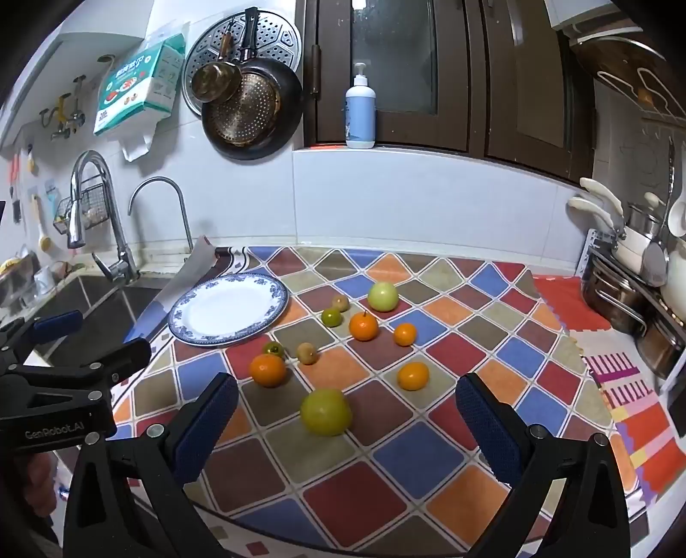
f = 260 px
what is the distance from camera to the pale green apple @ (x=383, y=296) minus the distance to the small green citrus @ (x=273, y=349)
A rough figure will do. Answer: 92 millimetres.
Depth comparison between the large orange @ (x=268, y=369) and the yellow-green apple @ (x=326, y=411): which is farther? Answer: The large orange.
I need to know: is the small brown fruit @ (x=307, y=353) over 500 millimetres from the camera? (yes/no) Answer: No.
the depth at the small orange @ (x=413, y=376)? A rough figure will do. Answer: 285 millimetres.
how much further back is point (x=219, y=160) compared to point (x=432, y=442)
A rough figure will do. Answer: 255 millimetres.
